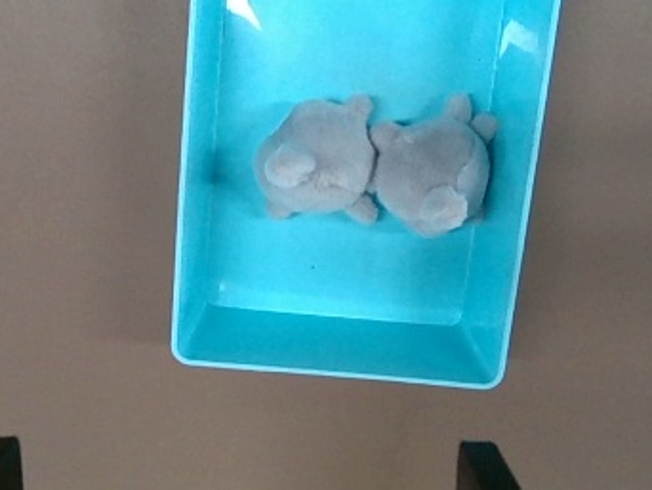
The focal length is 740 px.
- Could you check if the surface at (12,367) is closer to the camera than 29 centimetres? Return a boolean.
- False
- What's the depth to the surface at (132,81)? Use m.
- 0.58 metres.
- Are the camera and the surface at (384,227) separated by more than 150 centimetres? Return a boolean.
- False
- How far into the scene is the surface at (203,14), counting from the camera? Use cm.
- 51 centimetres.
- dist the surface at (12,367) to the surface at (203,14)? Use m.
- 0.36 metres.
